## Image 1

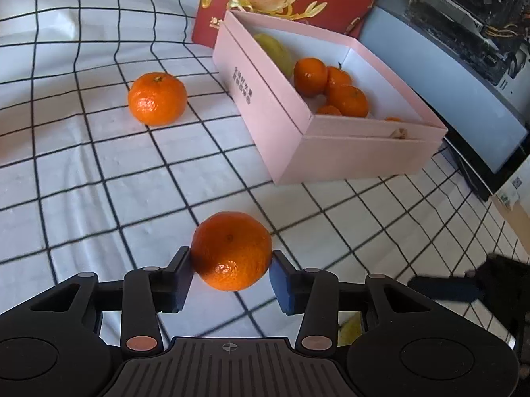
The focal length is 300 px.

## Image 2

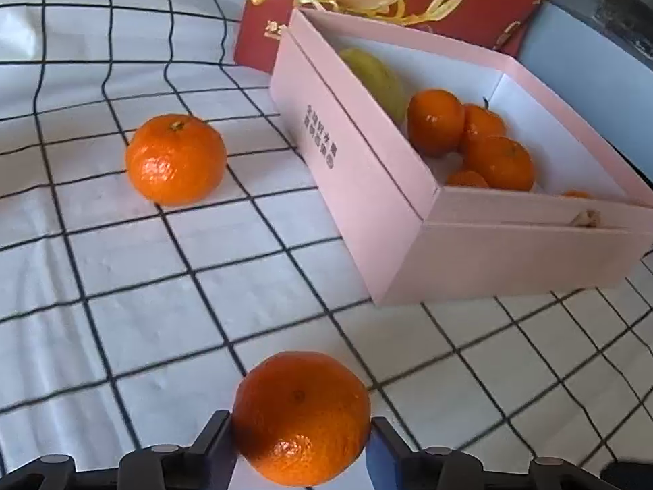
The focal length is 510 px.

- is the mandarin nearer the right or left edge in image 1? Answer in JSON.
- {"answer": "left"}
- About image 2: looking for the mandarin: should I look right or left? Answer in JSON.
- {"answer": "left"}
